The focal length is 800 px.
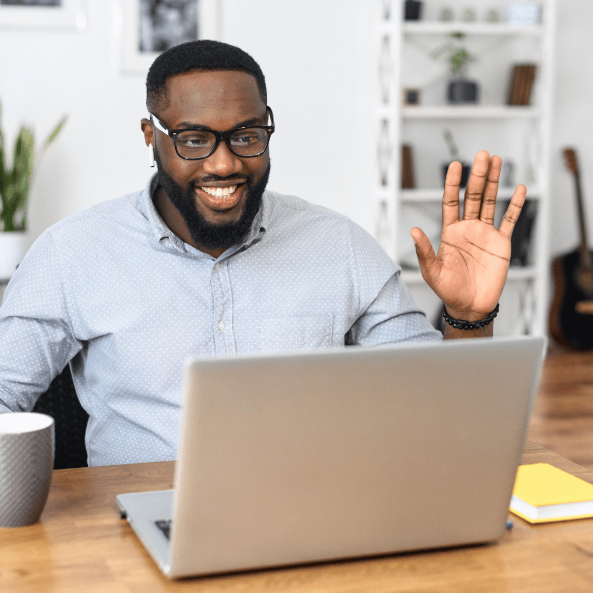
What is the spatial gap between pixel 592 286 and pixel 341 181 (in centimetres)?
150

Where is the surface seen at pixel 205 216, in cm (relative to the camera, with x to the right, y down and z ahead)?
(-16, -14, 140)

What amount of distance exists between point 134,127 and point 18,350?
260 cm

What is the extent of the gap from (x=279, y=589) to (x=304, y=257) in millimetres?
818

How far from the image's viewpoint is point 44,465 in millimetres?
877

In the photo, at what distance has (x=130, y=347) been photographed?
135 centimetres

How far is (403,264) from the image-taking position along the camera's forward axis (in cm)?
424

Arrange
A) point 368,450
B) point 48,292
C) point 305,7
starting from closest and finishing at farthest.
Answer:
point 368,450, point 48,292, point 305,7

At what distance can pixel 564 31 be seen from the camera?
4.47 metres

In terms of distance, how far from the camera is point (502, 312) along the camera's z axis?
15.1 feet

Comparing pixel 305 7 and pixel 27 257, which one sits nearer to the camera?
pixel 27 257

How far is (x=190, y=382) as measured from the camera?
0.66 meters

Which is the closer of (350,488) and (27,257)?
(350,488)

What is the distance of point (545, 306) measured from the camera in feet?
14.8

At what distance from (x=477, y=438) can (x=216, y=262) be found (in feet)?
2.39

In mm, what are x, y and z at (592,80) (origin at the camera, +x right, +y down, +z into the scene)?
(1675, -1224, 4555)

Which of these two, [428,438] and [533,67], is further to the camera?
[533,67]

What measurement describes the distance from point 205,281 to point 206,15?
2.70 meters

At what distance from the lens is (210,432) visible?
0.69m

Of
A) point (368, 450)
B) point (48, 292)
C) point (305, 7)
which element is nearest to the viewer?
point (368, 450)

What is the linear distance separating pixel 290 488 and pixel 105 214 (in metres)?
0.85

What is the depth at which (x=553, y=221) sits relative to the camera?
4645mm

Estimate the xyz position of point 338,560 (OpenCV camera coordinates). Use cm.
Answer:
(4, 26, 80)
